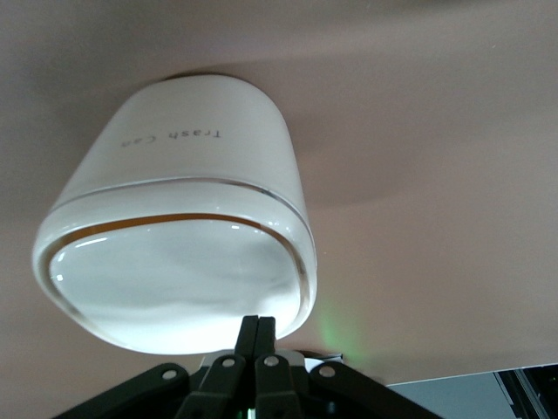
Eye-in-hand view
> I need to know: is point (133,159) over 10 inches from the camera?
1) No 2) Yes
1
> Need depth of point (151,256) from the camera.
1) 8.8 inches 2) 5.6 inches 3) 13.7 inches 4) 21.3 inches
2
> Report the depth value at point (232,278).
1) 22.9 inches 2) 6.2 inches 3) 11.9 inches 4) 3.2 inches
2
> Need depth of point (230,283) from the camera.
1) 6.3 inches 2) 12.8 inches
1
